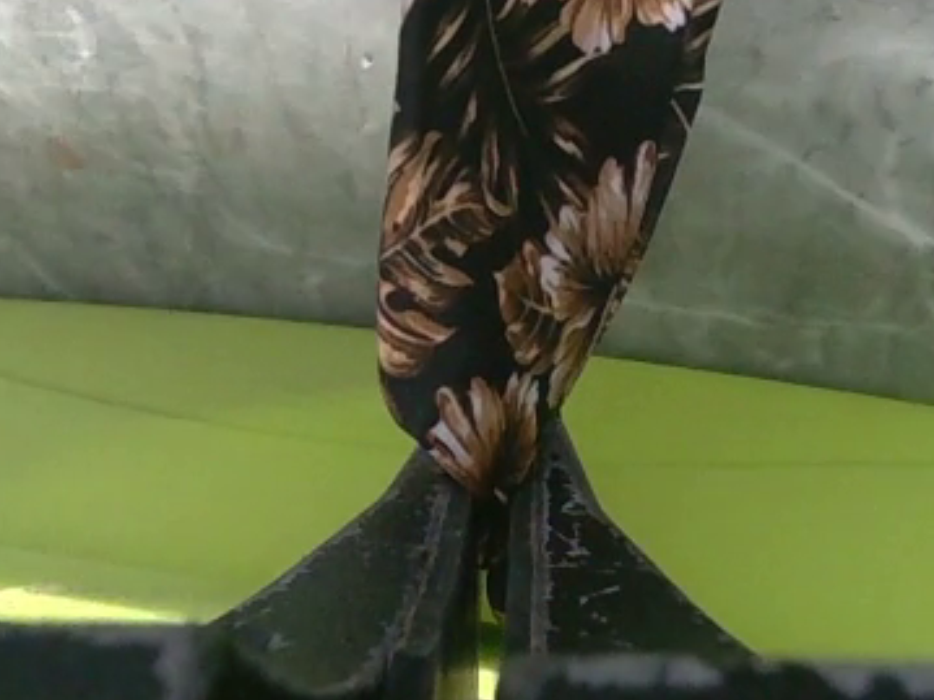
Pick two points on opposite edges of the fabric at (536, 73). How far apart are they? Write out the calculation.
Real size ≈ 3.1 cm
Edges: (401, 62), (697, 88)
Apparent size = √((697 − 401)² + (88 − 62)²) = 297 px
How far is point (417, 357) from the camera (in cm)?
12.1
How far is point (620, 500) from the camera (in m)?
0.169
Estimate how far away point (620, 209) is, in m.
0.120
